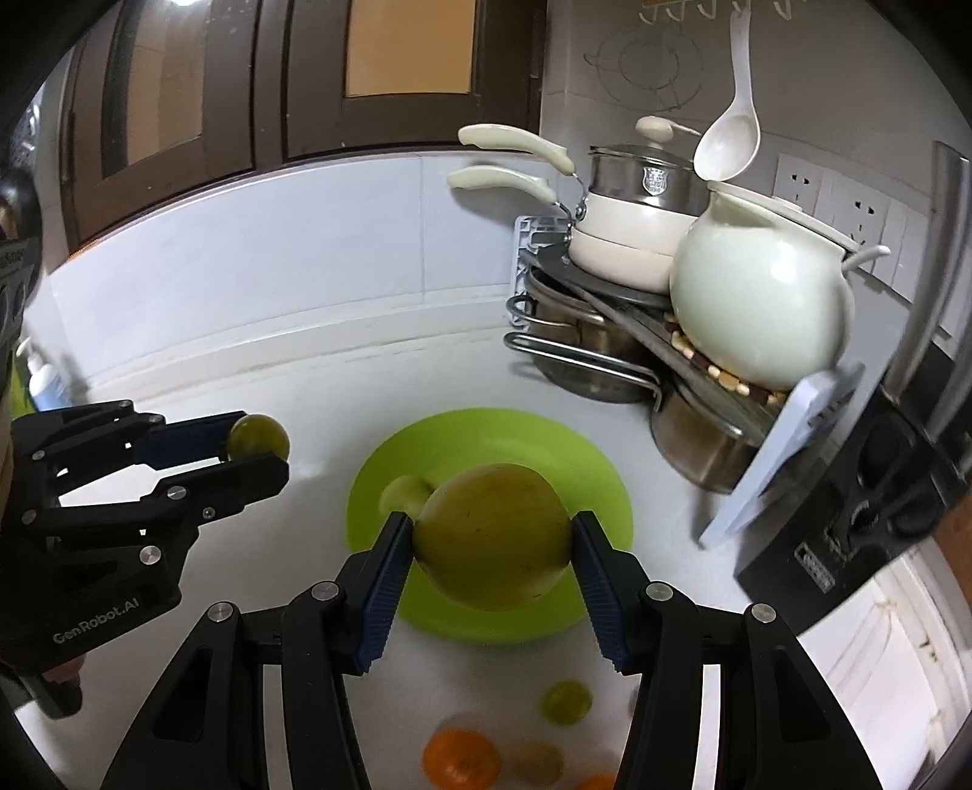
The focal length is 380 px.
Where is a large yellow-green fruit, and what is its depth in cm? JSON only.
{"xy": [491, 538], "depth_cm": 10.0}
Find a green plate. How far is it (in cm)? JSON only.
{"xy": [437, 448], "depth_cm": 33.4}
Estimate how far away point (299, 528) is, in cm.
26.8
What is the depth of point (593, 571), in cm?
8.8
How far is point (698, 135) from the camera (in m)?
0.257
